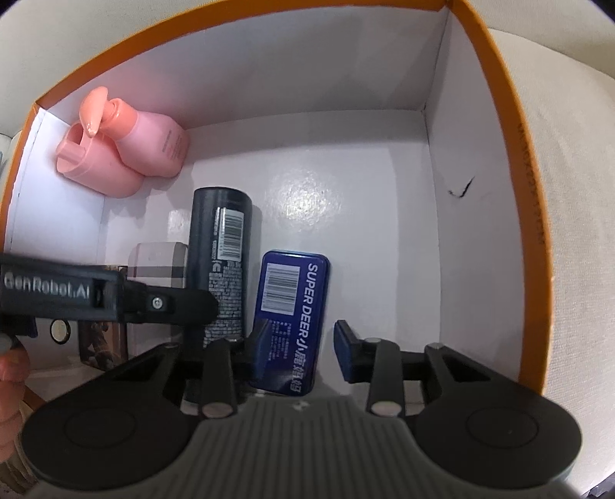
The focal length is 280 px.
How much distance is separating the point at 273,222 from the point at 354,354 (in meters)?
0.116

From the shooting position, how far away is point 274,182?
0.193 metres

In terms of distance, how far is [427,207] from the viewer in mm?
173

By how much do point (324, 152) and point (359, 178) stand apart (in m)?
0.031

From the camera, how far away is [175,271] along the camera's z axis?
185 mm

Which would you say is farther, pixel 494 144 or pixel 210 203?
pixel 210 203

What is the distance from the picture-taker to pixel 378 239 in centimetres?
17.6

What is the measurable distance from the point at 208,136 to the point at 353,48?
13.6 centimetres

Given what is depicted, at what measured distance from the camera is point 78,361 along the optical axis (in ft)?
0.618

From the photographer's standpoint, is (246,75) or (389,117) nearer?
(246,75)

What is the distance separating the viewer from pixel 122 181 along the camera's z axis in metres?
0.197

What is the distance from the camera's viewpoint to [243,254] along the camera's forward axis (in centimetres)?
17.9

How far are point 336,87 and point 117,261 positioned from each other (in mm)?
220

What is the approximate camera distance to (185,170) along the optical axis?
209mm

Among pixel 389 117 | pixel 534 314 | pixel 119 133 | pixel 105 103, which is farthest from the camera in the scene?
pixel 389 117

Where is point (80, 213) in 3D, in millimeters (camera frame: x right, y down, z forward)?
(-200, -41, 197)

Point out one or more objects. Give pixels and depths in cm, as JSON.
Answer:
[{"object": "can", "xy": [223, 230], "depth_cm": 16.7}, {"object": "box floor", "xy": [384, 230], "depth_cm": 17.6}, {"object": "plaid tin", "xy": [157, 261], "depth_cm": 18.7}, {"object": "picture tin", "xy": [100, 341], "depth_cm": 18.8}]

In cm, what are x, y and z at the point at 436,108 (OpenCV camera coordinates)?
(8.4, -9.5, 14.7)
